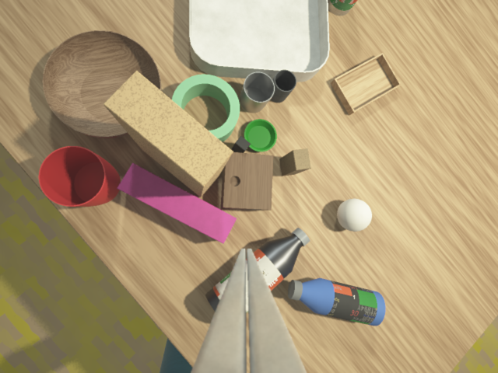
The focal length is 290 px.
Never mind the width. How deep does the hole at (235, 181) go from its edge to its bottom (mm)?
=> 6mm
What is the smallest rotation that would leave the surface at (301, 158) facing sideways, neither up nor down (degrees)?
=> 90°
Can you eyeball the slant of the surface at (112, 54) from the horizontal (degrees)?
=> 34°
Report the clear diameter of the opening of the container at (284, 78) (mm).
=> 35mm
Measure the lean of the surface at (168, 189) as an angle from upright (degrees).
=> 90°
